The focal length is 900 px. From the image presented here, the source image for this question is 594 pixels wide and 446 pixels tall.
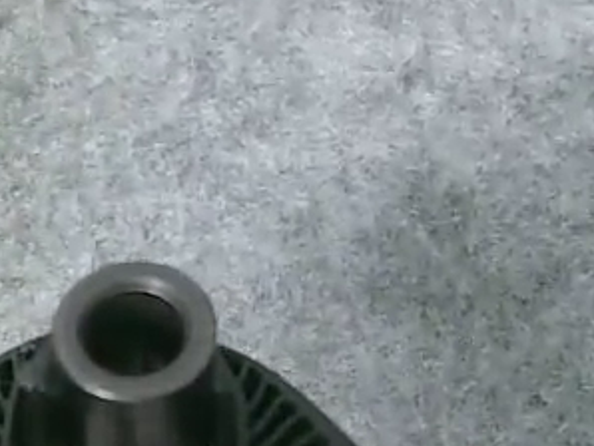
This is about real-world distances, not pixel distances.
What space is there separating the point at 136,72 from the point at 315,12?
0.165 ft

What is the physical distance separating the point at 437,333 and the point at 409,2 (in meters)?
0.087

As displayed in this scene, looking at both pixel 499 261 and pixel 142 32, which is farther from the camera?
pixel 142 32

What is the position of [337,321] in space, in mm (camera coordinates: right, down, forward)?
(10, 23, 216)

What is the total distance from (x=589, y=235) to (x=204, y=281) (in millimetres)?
91

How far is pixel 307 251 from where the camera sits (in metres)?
0.222

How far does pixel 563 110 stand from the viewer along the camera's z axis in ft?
0.747

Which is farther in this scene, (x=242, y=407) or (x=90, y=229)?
(x=90, y=229)

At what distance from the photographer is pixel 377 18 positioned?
238mm

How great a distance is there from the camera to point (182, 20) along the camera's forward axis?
0.242 metres

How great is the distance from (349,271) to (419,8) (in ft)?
0.237

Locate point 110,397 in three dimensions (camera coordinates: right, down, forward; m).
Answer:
(-0.022, 0.021, 0.106)

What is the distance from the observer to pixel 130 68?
239 mm

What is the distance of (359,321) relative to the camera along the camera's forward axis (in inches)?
8.50

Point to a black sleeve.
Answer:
(132, 381)

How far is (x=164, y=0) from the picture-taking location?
0.803 feet

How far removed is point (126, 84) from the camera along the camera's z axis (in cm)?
23.8

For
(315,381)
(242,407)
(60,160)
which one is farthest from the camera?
(60,160)
